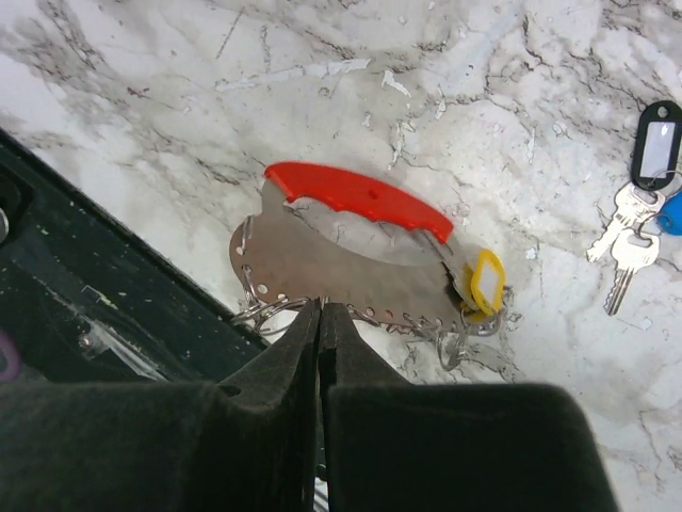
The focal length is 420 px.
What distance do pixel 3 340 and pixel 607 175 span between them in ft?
1.360

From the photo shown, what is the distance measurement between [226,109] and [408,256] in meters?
0.142

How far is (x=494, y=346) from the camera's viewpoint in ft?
0.868

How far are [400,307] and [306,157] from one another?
115 mm

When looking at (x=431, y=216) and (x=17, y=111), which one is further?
(x=17, y=111)

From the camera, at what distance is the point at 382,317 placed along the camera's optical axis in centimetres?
18.1

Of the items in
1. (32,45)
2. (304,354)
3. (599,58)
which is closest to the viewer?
(304,354)

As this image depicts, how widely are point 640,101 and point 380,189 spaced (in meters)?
0.150

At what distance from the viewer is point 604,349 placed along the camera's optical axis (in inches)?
10.15

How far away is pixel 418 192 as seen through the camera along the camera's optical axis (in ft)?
0.821

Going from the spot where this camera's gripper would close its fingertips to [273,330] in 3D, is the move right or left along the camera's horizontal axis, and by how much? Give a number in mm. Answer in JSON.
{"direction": "left", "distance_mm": 39}

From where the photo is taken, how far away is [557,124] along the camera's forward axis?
0.235 metres

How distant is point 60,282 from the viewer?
28.6 cm

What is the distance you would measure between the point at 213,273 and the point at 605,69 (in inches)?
10.20

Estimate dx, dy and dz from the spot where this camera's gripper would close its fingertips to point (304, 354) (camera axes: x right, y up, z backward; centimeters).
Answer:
(-0.2, -0.4, 5.4)

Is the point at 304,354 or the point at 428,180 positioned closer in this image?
the point at 304,354

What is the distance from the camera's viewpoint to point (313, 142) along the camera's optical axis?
0.822 ft

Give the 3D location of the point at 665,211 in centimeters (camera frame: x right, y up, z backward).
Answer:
(18.3, 2.6, -23.5)

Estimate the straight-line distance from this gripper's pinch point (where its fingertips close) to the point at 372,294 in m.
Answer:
0.040

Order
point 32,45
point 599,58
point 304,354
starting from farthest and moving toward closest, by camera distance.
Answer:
point 32,45
point 599,58
point 304,354

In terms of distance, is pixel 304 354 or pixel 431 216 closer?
pixel 304 354

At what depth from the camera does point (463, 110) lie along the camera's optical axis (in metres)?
0.239

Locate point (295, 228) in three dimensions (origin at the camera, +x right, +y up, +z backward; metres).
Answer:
(-0.020, 0.012, -0.179)

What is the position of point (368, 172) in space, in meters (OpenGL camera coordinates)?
(0.015, 0.051, -0.251)

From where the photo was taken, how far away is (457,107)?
0.239 metres

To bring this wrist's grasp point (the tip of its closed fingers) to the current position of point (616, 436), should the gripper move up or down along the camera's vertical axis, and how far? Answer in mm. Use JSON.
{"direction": "down", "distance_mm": 97}
